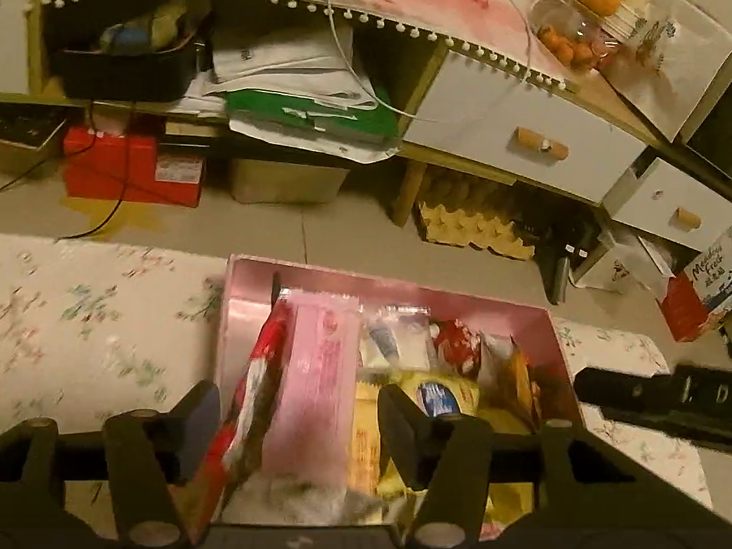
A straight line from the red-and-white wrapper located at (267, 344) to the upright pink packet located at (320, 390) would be 0.040 m long.
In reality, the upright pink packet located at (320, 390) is 0.036 m wide.
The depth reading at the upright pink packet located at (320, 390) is 0.220 m.
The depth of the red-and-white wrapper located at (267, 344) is 0.245 m.
